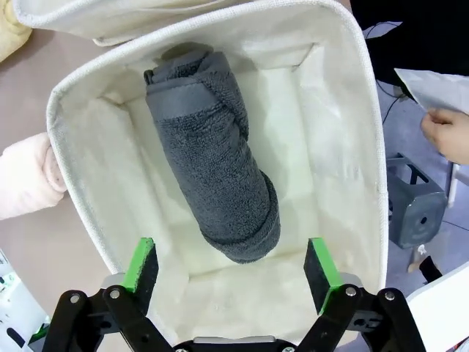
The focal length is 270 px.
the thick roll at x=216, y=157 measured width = 65mm.
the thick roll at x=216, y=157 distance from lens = 203mm.
